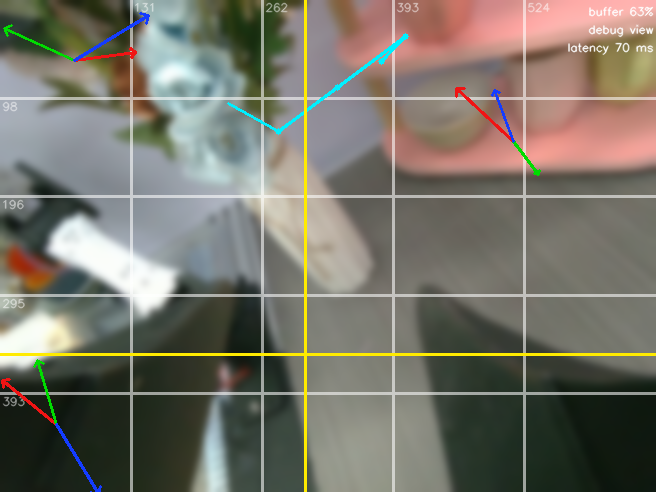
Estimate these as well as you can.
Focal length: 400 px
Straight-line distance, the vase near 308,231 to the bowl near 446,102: 0.280 m.
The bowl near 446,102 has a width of 0.114 m.
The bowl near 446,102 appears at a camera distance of 0.542 m.
